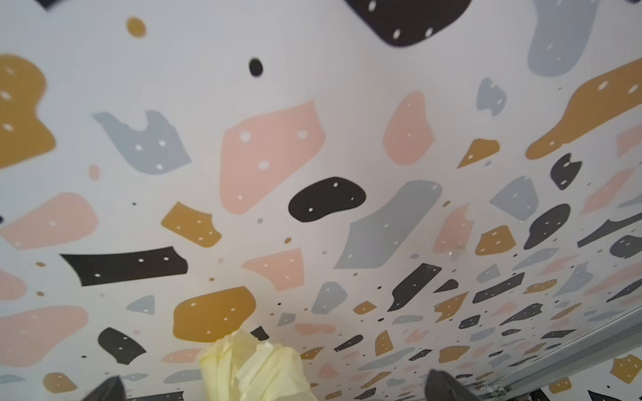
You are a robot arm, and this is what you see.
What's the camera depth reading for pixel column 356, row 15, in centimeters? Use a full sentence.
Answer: The camera sees pixel column 356, row 15 at a depth of 9.7 cm.
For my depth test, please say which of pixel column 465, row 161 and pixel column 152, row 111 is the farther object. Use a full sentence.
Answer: Of pixel column 465, row 161 and pixel column 152, row 111, the one sitting further away is pixel column 465, row 161.
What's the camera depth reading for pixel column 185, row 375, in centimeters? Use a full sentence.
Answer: Along the camera's viewing axis, pixel column 185, row 375 is 22.7 cm out.
